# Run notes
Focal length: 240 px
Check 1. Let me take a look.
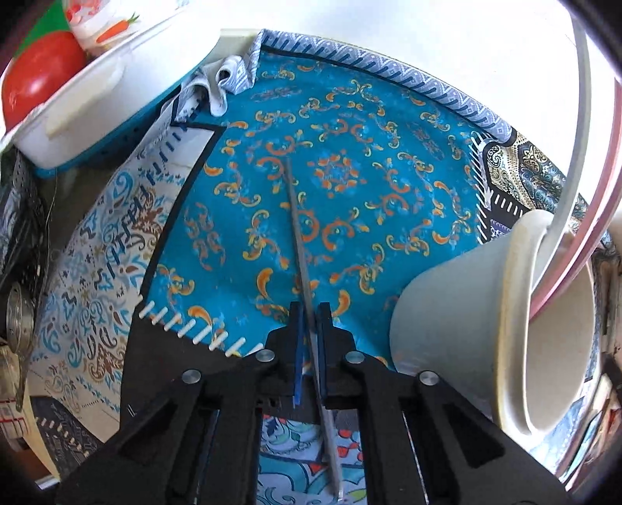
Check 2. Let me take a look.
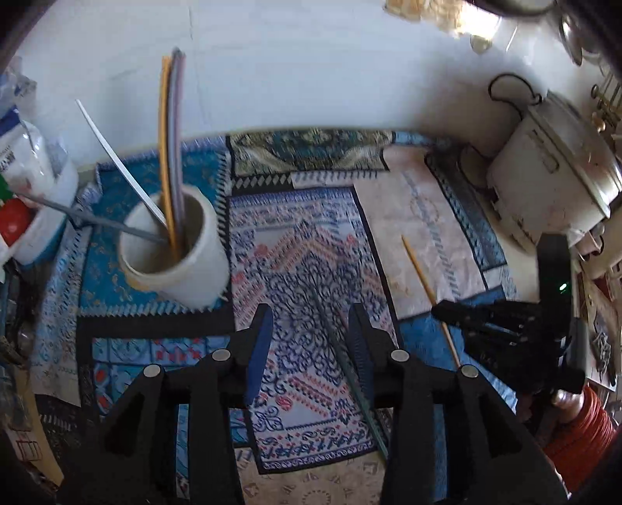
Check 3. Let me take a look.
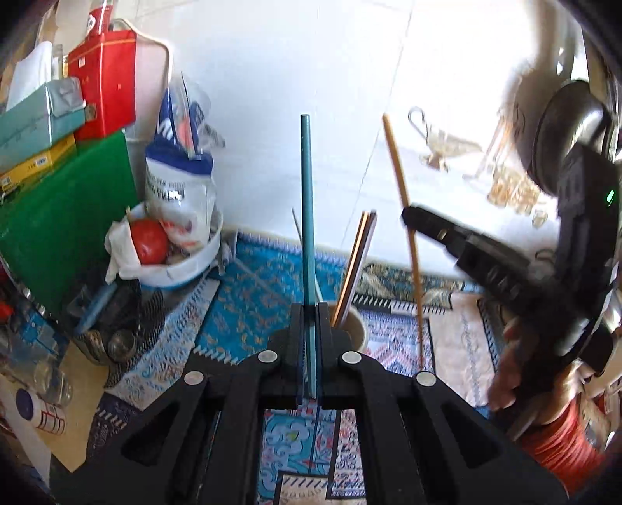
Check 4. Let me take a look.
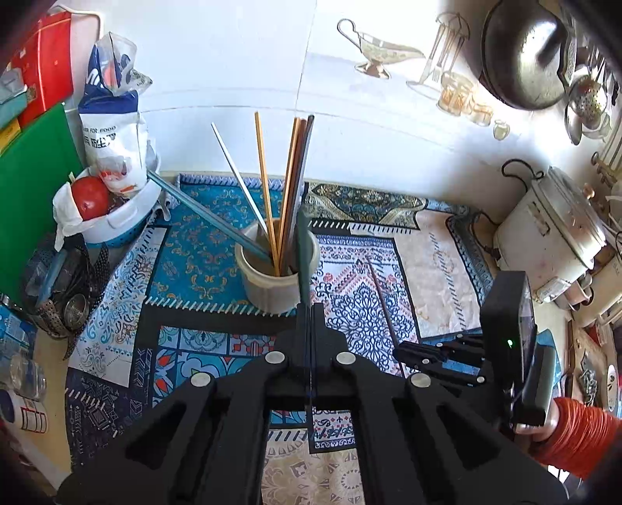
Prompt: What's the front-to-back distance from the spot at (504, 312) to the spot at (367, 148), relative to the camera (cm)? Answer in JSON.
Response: {"result_cm": 26.3}

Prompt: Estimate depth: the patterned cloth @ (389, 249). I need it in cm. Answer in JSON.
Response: {"result_cm": 41.3}

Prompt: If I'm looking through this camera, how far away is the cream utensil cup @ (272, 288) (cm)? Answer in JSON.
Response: {"result_cm": 23.2}

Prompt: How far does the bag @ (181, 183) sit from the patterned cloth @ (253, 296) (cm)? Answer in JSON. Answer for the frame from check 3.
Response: {"result_cm": 22.5}

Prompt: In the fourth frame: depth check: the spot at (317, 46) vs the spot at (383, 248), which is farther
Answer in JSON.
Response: {"result": "spot at (383, 248)"}

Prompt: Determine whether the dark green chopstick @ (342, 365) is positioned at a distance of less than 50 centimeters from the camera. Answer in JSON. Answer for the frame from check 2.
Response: {"result": true}

